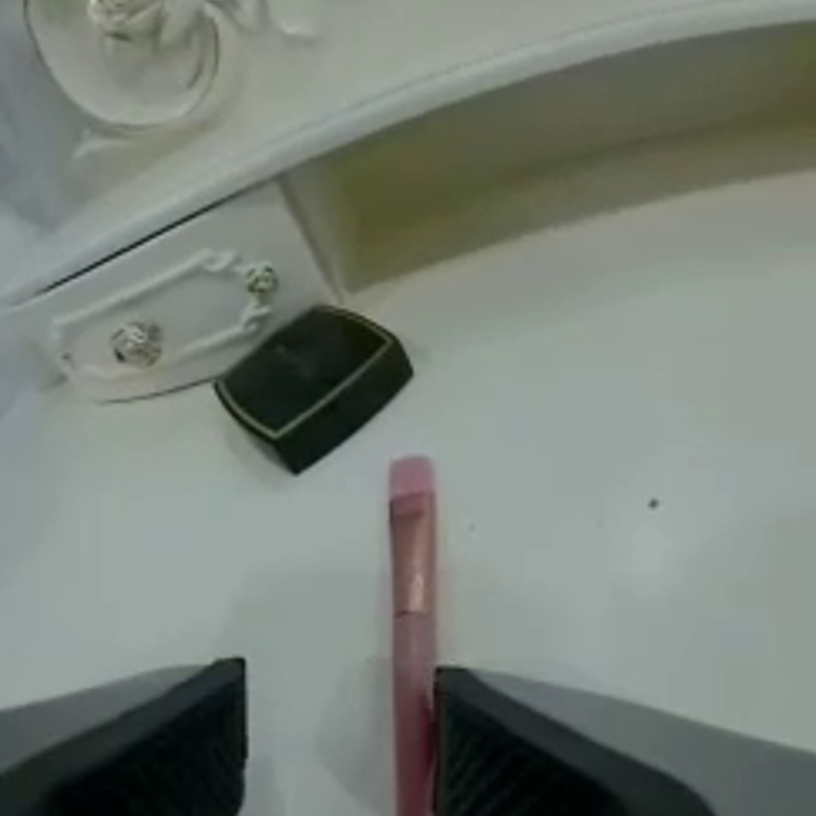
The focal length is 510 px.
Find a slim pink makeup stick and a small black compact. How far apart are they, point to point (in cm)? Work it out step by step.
Slim pink makeup stick: at (414, 622), depth ≈ 12.2 cm
Small black compact: at (313, 387), depth ≈ 18.7 cm
Offset in the image plane ≈ 7.0 cm
Depth offset = 18.7 − 12.2 = 6.5 cm
Straight-line distance = √(offset in the image plane² + depth offset²) = √(7.0² + 6.5²) = 9.6 cm
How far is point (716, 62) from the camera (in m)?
0.203
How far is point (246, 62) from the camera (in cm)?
25.6
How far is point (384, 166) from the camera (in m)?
0.283
